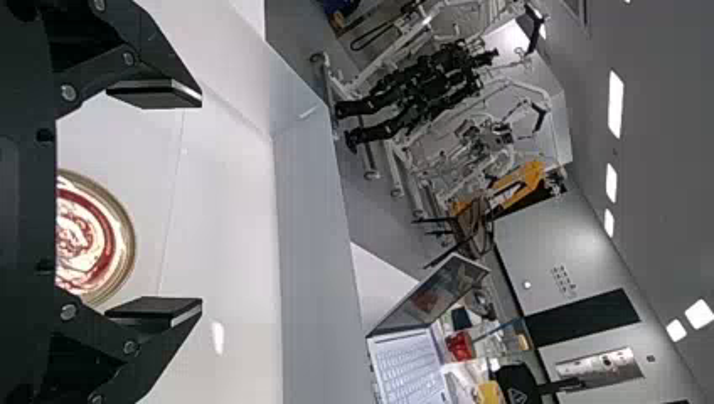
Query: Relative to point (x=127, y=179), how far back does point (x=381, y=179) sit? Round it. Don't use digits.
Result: three hundred thirty-three centimetres
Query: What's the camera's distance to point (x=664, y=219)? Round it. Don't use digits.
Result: four hundred thirty centimetres
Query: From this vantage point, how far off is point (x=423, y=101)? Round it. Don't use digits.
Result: two hundred eighty-four centimetres
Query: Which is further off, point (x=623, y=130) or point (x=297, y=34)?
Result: point (x=623, y=130)
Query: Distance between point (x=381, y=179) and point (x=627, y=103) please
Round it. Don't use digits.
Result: three hundred three centimetres
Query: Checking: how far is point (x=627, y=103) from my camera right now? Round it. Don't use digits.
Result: four hundred thirteen centimetres
